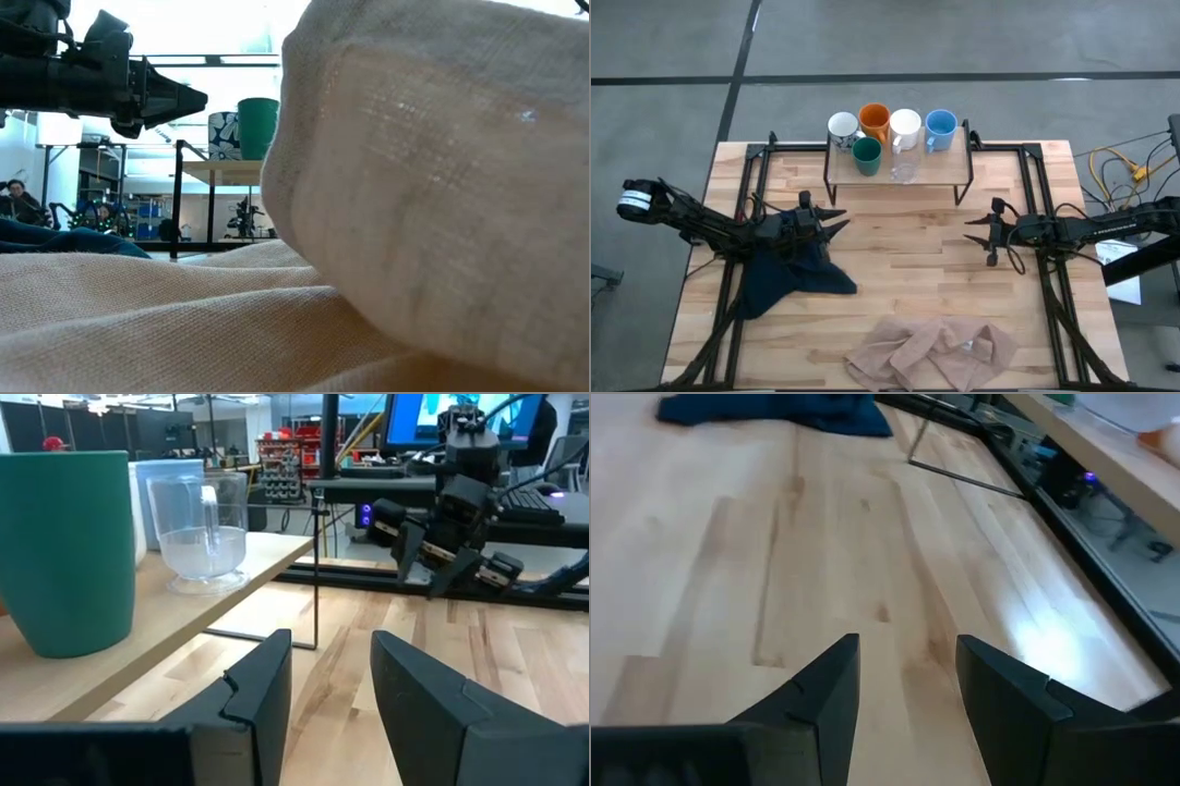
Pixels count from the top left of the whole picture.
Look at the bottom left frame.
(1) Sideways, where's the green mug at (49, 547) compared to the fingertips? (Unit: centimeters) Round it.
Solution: Left 12 centimeters.
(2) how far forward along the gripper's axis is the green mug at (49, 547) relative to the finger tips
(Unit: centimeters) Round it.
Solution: 7 centimeters.
